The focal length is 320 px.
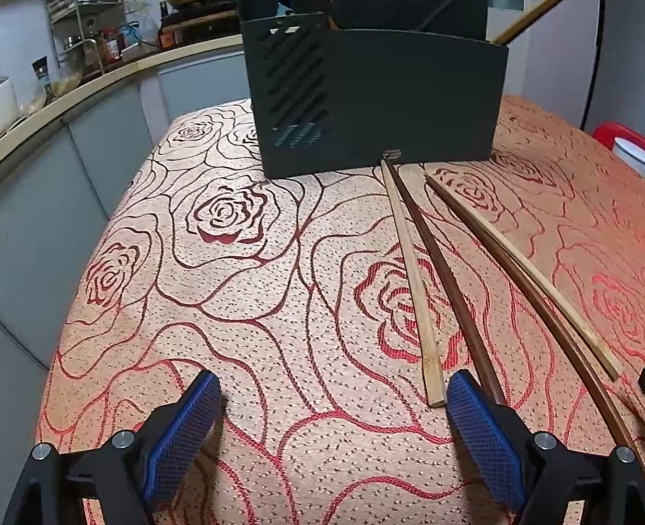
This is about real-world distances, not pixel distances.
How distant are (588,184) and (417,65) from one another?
219 millimetres

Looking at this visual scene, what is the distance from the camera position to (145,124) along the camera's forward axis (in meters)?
0.936

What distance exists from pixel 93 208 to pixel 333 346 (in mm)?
786

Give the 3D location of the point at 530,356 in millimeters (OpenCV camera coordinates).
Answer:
(96, 42, 122)

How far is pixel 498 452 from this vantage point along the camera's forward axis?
6.5cm

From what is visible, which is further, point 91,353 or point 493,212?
point 493,212

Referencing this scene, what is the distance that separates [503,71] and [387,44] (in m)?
0.106

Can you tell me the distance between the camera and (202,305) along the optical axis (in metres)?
0.157

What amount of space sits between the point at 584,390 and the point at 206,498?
16.9 cm

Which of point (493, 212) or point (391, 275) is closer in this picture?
point (391, 275)

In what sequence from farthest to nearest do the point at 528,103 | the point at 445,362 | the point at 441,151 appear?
the point at 528,103
the point at 441,151
the point at 445,362

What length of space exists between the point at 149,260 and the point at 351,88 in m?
0.180

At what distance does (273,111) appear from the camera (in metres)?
0.210

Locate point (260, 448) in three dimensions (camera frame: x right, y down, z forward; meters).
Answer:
(-0.024, 0.069, 0.104)

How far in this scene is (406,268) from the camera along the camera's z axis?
167mm

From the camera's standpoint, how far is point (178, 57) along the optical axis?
821 mm

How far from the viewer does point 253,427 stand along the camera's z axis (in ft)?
0.362

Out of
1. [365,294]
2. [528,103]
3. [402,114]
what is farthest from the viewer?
[528,103]

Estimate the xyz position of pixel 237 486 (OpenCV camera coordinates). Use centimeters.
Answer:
(-3.2, 8.0, 9.3)

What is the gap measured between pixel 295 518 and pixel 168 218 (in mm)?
210

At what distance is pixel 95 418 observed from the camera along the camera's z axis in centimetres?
11.0

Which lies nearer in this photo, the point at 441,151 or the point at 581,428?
the point at 581,428

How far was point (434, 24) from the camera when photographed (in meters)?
0.206
